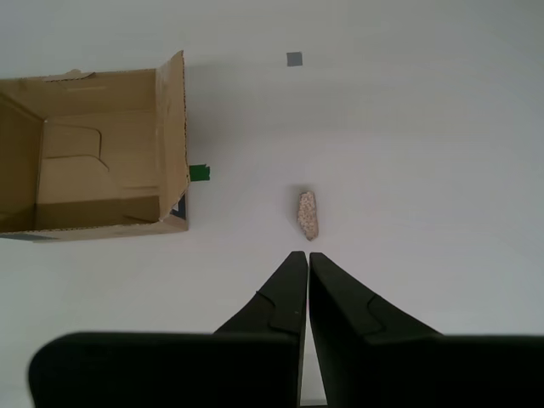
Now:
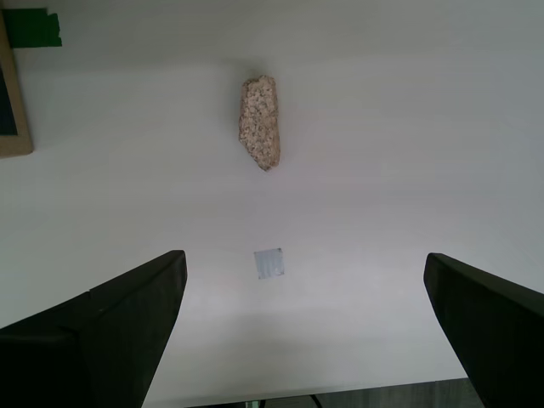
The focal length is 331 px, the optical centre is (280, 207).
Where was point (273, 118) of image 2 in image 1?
[314, 211]
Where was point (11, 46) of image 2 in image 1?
[187, 180]
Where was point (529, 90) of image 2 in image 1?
[463, 195]
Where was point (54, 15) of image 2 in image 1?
[208, 167]
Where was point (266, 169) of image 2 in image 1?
[310, 239]
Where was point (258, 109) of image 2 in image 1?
[306, 206]
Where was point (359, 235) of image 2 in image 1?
[369, 282]
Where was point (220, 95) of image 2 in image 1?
[286, 201]
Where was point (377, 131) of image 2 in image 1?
[374, 219]
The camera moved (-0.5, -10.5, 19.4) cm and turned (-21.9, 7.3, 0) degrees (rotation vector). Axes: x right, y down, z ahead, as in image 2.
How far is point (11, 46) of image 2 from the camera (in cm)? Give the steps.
In image 1: (187, 180)
Lens distortion: small
Without the rotation = (187, 180) rotated by (21.9, -7.3, 0) degrees = (125, 36)
Shift in x = 125 - 11 = 114 px
Pixels from centre = 125 - 280 = -155 px
Depth = (focal length × move right - pixels from centre × move ahead) / shift = (331 × (-0.5) - (-155) × 19.4) / 114 = (-165.5 - (-3007)) / 114 = 2841.5 / 114 = 24.9 cm
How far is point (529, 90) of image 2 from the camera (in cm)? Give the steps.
In image 1: (463, 195)
Lens distortion: small
Without the rotation = (463, 195) rotated by (21.9, -7.3, 0) degrees = (424, 65)
Shift in x = 424 - 529 = -105 px
Pixels from centre = 424 - 280 = 144 px
Depth = (focal length × move right - pixels from centre × move ahead) / shift = (331 × (-0.5) - 144 × 19.4) / (-105) = (-165.5 - 2793.6) / (-105) = -2959.1 / (-105) = 28.2 cm
